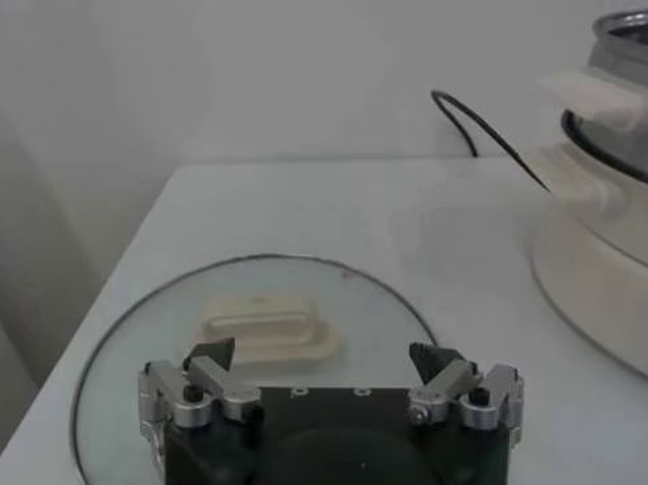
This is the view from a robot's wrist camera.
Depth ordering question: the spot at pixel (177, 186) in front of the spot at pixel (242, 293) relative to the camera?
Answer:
no
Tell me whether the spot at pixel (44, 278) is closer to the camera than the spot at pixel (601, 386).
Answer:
no
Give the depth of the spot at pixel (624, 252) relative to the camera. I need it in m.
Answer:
about 0.323 metres
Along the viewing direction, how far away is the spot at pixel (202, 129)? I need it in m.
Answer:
about 0.618 metres
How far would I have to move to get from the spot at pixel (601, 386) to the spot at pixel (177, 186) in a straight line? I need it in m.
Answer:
about 0.515 metres
